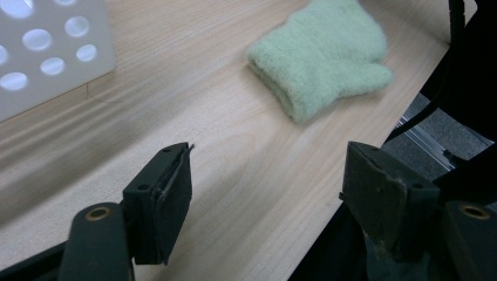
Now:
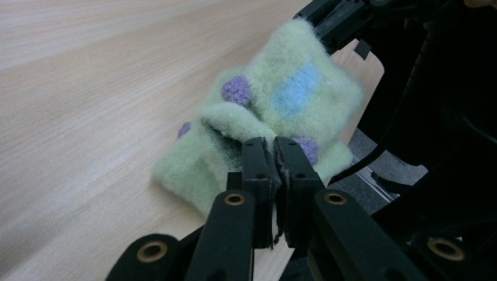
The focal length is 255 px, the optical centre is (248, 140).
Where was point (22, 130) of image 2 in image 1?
[155, 35]
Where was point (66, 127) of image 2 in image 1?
[184, 35]
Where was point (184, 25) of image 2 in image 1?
out of view
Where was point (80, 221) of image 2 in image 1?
[201, 102]
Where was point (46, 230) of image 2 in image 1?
[179, 103]
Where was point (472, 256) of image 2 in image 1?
on the gripper
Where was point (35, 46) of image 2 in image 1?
out of view
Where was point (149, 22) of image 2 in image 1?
out of view
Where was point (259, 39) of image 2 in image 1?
out of view
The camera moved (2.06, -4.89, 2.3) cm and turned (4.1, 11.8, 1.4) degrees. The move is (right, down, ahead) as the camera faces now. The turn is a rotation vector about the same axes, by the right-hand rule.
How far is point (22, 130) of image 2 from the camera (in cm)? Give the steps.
Same point in image 1: (155, 35)
Lens distortion: small
Corrected for the turn = (155, 35) rotated by (-4.1, -11.8, -1.4) degrees = (91, 49)
Shift in y = 49 − 130 = -81 px
Pixels from centre = 49 − 140 = -91 px
Depth = (focal length × move down − pixels from centre × move ahead) / shift = (255 × (-4.89) − (-91) × 2.3) / (-81) = (-1246.95 − (-209.3)) / (-81) = -1037.65 / (-81) = 12.8 cm
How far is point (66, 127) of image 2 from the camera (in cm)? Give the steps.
Same point in image 1: (184, 35)
Lens distortion: small
Corrected for the turn = (184, 35) rotated by (-4.1, -11.8, -1.4) degrees = (124, 51)
Shift in y = 51 − 127 = -76 px
Pixels from centre = 51 − 140 = -89 px
Depth = (focal length × move down − pixels from centre × move ahead) / shift = (255 × (-4.89) − (-89) × 2.3) / (-76) = (-1246.95 − (-204.7)) / (-76) = -1042.25 / (-76) = 13.7 cm
